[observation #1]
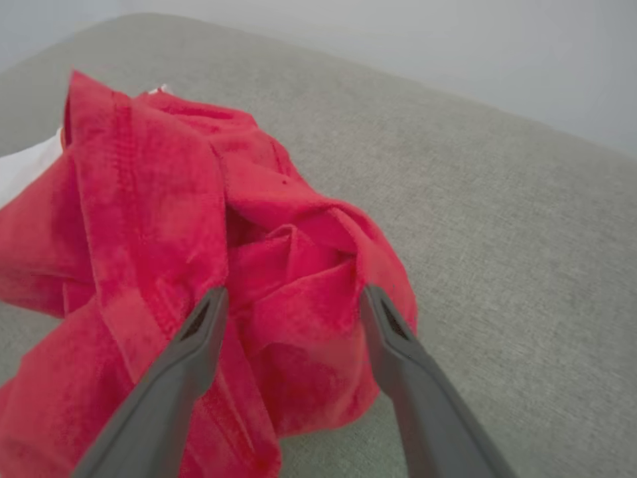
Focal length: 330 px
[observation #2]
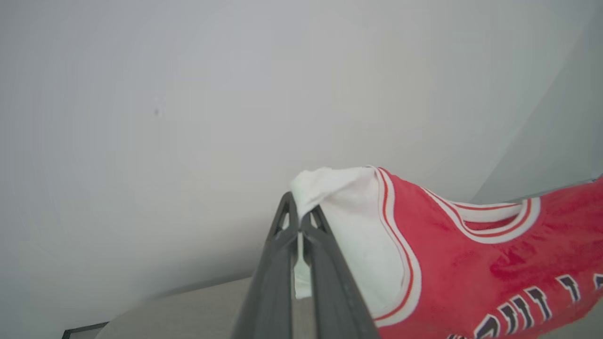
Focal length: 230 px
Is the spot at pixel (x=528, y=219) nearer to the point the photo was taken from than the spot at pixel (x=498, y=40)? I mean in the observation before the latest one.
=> Yes
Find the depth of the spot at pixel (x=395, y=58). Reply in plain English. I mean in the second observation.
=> The spot at pixel (x=395, y=58) sits about 0.331 metres away.
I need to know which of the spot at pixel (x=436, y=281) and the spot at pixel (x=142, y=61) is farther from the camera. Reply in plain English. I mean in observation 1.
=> It's the spot at pixel (x=142, y=61).
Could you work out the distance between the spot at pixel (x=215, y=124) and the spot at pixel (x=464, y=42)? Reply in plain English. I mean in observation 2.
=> Close to 0.389 metres.
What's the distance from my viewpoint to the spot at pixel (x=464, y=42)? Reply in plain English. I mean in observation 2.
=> 0.340 metres from the camera.
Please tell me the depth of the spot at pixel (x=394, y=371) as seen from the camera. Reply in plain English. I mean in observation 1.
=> 0.079 metres or so.
